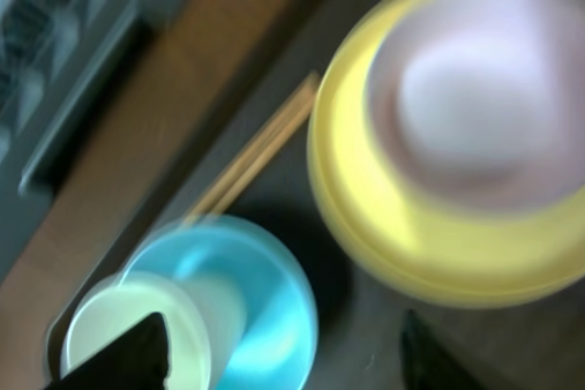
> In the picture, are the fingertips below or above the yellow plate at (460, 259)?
Below
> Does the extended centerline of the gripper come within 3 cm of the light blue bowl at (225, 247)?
No
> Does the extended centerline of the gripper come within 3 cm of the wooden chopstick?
Yes
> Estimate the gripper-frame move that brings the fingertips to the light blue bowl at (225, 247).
Left by 3.4 cm / down by 5.4 cm / forward by 13.7 cm
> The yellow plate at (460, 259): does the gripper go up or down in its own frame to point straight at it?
Down
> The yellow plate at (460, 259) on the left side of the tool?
No
